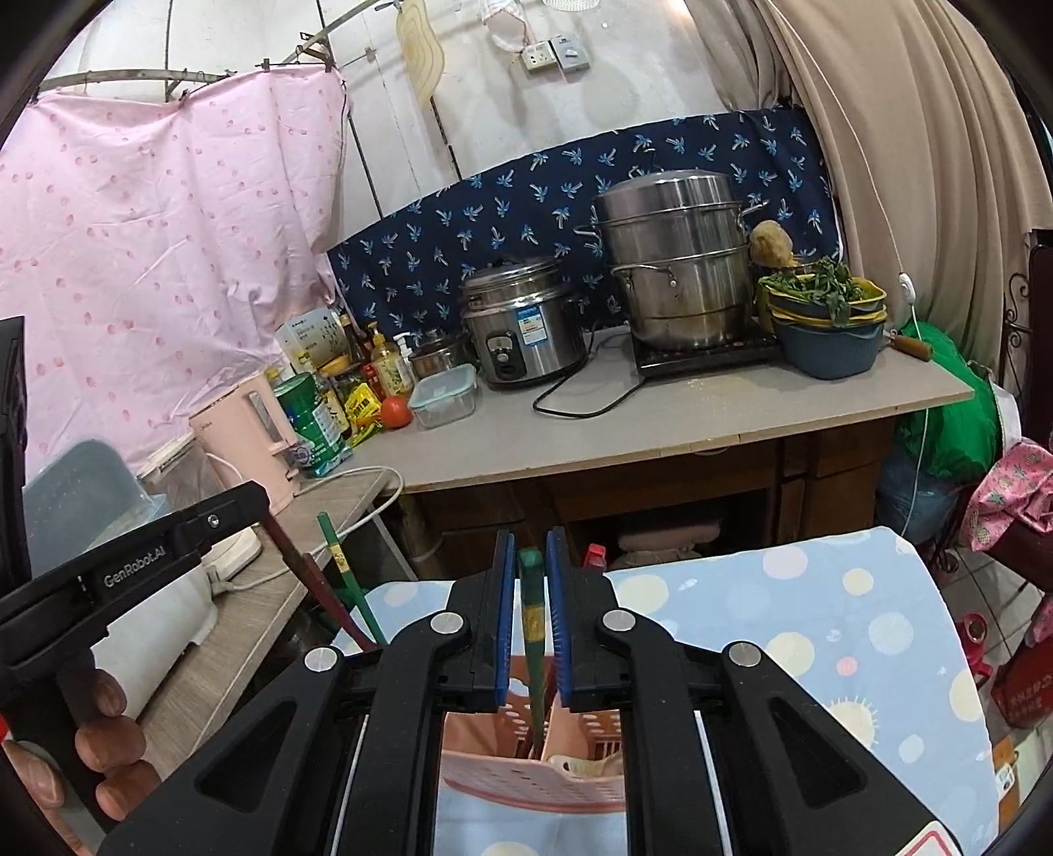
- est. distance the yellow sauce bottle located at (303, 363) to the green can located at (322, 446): 24.4 centimeters.
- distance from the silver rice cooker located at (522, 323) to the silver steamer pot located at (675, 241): 34.5 centimeters.
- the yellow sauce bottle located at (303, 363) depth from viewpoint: 87.2 centimeters.
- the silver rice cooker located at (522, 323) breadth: 24.0 centimeters.
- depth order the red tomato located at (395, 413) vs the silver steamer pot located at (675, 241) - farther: The red tomato.
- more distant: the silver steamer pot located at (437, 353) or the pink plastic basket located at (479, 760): The silver steamer pot.
